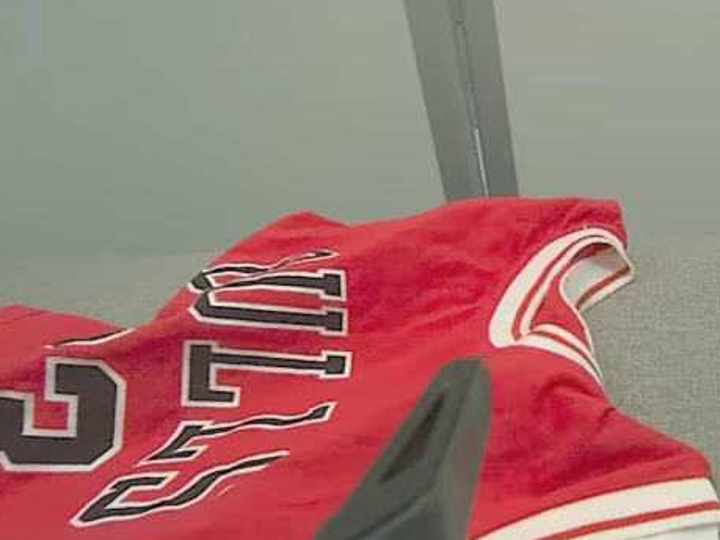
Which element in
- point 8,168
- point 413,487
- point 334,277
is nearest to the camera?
point 413,487

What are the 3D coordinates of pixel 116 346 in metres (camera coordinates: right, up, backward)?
(-0.085, -0.029, -0.321)

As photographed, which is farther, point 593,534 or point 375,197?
point 375,197

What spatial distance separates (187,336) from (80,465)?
0.057 meters

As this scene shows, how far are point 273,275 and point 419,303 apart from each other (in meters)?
0.059

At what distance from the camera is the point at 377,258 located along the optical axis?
1.126 feet

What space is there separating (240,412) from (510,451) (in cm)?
11.7

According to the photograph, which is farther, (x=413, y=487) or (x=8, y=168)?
(x=8, y=168)

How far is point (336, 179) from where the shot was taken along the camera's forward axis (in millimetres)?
762

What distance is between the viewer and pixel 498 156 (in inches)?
27.47

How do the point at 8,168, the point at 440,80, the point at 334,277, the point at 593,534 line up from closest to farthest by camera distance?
the point at 593,534, the point at 334,277, the point at 440,80, the point at 8,168

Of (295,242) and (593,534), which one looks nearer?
(593,534)

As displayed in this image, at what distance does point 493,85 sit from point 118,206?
0.384 meters

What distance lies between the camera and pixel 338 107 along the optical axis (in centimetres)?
72.4

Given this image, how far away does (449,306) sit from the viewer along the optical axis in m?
0.343

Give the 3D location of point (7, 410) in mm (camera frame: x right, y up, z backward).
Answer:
(-118, -50, -314)

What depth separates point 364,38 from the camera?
68.3cm

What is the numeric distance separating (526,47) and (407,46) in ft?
0.326

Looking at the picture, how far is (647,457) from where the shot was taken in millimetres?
231

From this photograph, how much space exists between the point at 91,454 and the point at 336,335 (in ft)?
0.311

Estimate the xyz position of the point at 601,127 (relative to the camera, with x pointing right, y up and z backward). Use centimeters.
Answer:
(20.4, 12.6, -65.5)

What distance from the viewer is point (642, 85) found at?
2.048ft

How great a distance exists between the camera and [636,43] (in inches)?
23.97
